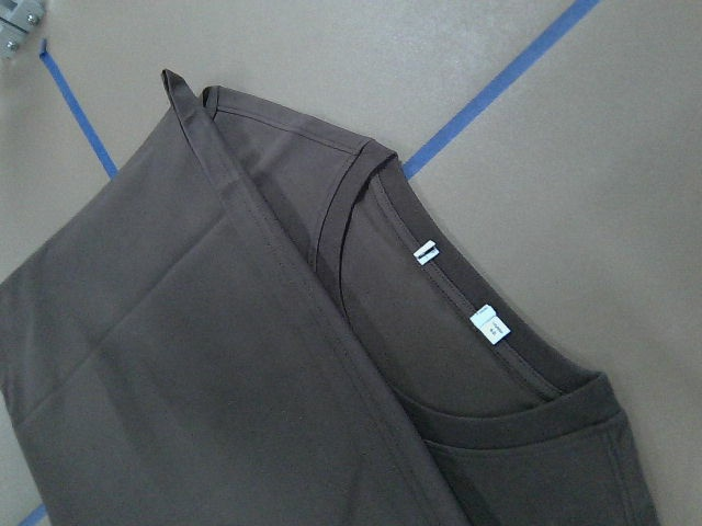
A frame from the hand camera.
In this image, the depth of point (332,241) is roughly 32.4 centimetres.
Along the camera's viewing axis, point (94,475) is 37.6 centimetres out.
Along the camera's viewing axis, point (172,276) is 37.3 centimetres out.
Going straight from point (94,475) to point (235,55) covers 33.0 centimetres.
From where the picture was taken, point (235,55) is about 37.9 centimetres away.
The 3D distance between point (394,239) and point (100,150) comes to 27.5 centimetres.
